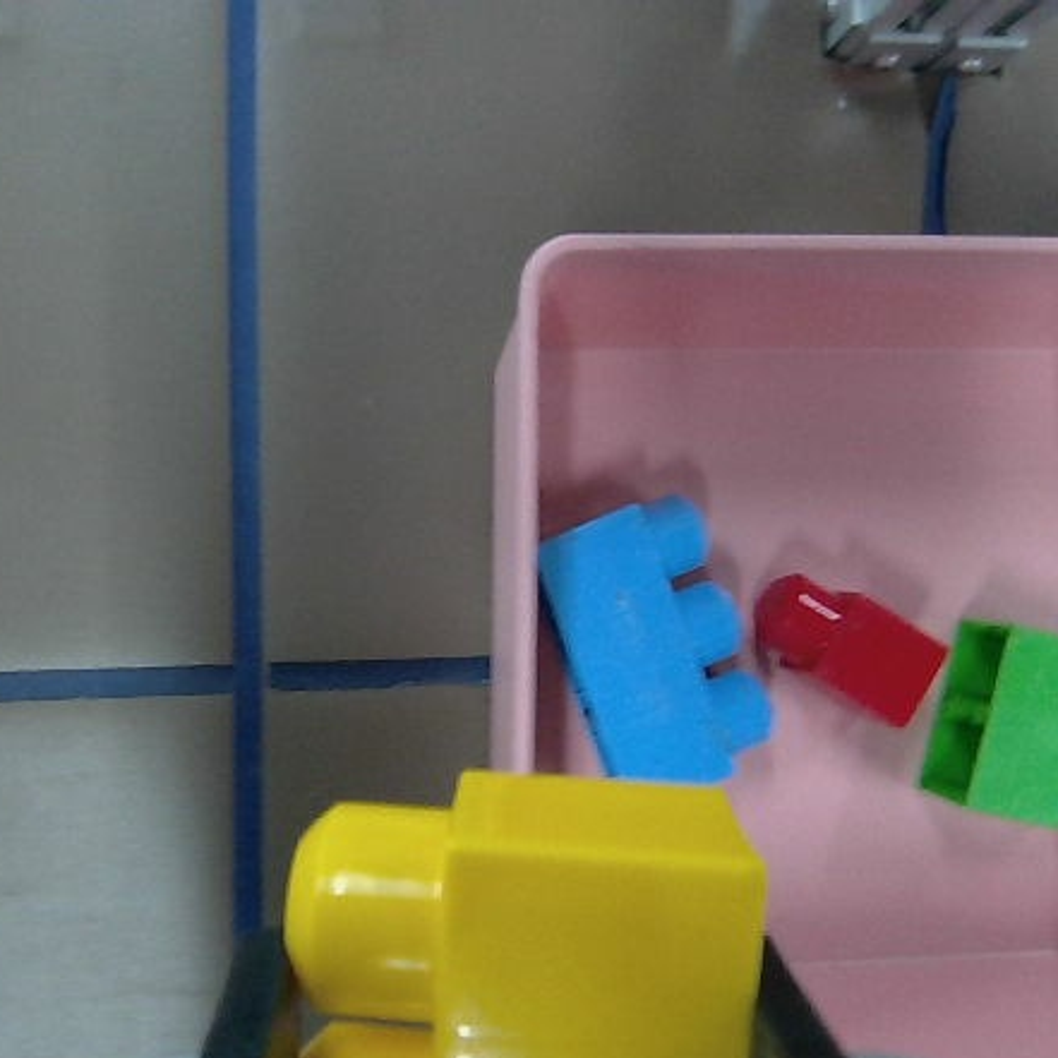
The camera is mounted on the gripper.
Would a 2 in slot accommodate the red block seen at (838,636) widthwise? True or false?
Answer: true
